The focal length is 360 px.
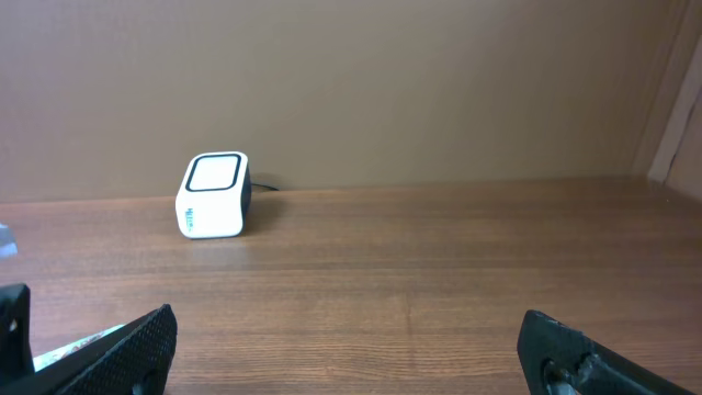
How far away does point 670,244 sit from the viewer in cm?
43.7

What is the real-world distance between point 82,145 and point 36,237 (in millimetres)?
167

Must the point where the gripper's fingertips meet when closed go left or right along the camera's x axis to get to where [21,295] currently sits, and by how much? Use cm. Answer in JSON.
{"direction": "left", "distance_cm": 21.5}

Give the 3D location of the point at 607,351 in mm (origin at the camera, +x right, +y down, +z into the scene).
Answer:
(51, 31, 69)

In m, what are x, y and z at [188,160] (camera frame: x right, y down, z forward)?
(-0.276, -0.061, 0.614)

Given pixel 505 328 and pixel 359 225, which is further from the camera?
pixel 359 225

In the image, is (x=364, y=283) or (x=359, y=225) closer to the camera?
(x=364, y=283)

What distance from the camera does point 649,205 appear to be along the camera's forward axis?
0.529 meters

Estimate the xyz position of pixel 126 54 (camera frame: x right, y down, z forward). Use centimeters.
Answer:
(-33.8, -21.6, 53.8)

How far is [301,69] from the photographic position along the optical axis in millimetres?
552

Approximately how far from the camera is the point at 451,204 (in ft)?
1.834

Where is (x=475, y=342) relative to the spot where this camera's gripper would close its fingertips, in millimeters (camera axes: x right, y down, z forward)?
(114, 96, 221)

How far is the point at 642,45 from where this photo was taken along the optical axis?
541mm

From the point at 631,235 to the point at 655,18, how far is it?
33.5 cm

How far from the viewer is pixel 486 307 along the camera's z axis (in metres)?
0.353

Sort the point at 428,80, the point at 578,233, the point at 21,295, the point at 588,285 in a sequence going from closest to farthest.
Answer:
the point at 21,295 → the point at 588,285 → the point at 578,233 → the point at 428,80

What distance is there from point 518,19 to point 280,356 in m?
0.553

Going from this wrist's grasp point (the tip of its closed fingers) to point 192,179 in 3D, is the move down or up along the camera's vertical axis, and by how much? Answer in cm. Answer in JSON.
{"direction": "up", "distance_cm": 5.9}

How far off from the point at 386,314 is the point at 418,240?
0.461ft

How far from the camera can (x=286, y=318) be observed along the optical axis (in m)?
0.352

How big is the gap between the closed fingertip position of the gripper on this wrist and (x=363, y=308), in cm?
27.7

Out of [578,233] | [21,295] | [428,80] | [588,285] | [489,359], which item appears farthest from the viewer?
[428,80]

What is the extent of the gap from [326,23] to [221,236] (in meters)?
0.344

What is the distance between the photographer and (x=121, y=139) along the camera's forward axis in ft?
1.954

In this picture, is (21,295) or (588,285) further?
(588,285)

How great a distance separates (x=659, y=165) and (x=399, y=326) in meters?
0.585

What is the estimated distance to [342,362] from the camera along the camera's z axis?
30.2cm
